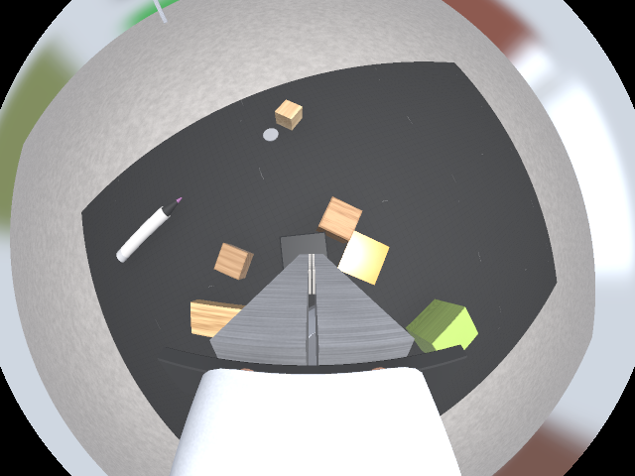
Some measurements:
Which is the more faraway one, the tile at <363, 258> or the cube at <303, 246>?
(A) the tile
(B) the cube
A
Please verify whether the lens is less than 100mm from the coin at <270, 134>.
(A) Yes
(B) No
B
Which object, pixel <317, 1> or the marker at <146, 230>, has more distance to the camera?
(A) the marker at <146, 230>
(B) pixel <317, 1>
B
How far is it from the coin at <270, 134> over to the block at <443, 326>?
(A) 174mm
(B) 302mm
B
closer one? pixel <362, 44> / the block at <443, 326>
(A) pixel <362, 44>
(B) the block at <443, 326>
B
